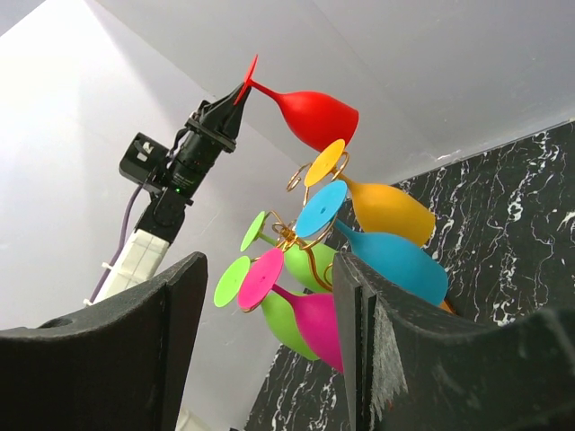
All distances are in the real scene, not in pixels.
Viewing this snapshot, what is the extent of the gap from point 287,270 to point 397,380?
957mm

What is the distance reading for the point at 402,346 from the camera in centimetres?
6.7

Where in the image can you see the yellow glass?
(386, 208)

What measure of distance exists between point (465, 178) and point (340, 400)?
517 millimetres

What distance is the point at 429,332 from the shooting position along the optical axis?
5.8 cm

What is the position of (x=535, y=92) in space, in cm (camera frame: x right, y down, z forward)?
(44.8, -23.0, 63.3)

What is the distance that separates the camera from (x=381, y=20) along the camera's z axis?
65.8cm

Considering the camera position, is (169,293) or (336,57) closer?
(169,293)

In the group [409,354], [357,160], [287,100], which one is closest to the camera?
[409,354]

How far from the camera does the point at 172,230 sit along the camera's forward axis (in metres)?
0.531

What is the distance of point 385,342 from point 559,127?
0.748m

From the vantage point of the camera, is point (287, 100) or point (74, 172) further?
point (74, 172)

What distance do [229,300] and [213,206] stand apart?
0.553 m

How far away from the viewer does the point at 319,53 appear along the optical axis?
0.772 m

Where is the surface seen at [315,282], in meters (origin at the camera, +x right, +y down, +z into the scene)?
(0.041, 0.094, 0.526)

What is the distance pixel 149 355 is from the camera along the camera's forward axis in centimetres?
8.3

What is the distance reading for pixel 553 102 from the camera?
2.078 feet

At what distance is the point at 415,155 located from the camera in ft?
2.911
